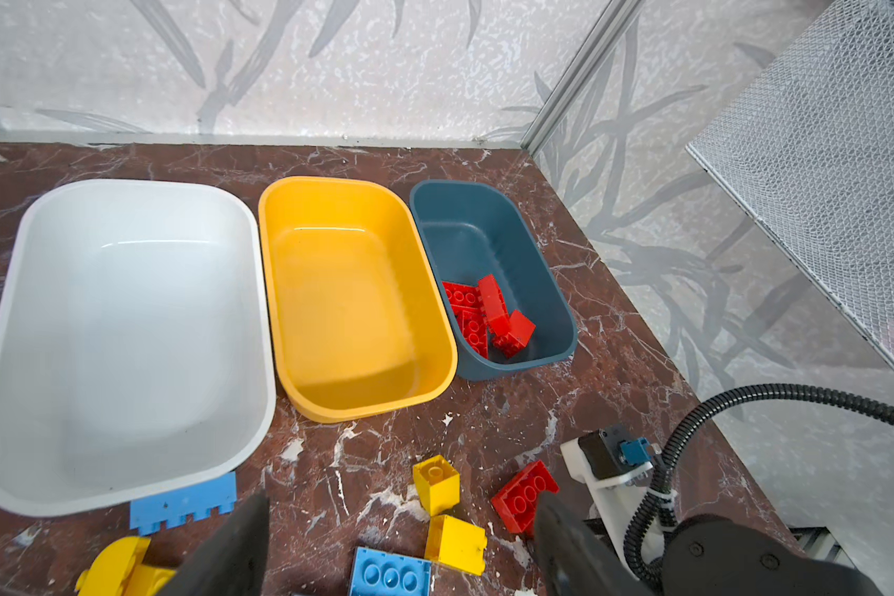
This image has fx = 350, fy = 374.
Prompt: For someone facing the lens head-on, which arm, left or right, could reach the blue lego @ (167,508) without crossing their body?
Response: right

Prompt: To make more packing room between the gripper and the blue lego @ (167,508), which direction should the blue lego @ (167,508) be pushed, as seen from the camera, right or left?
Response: left

